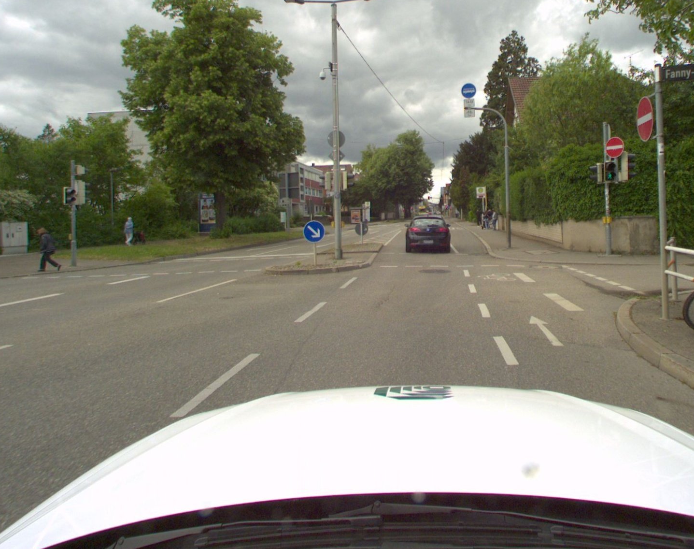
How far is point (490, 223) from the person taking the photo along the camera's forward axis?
35867 millimetres

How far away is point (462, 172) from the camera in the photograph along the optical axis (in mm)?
63330

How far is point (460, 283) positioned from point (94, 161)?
28583mm

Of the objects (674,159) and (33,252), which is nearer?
(674,159)

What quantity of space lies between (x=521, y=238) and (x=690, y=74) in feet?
59.9

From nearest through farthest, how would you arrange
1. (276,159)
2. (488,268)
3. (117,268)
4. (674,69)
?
(674,69) < (488,268) < (117,268) < (276,159)

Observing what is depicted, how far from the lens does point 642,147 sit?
13.3 metres

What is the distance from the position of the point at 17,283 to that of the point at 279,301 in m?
10.2

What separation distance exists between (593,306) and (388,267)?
6.85 m

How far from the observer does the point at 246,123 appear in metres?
25.2

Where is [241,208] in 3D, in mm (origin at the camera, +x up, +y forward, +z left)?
(6286, 45263, 9585)

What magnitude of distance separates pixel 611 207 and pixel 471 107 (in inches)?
266

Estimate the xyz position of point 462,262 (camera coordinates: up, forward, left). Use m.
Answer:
(0.37, 14.15, -3.61)

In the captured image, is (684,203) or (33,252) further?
(33,252)

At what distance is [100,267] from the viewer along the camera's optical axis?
1838 cm

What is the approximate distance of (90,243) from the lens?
2690 cm

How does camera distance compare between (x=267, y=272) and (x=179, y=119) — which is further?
(x=179, y=119)

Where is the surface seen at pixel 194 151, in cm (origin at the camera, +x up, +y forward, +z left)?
(643, 2503, 779)

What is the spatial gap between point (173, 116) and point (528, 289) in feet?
70.0

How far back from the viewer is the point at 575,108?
16.7 metres

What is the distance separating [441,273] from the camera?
11.6 meters

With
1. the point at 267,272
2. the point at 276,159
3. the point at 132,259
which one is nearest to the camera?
the point at 267,272

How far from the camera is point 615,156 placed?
40.8 ft
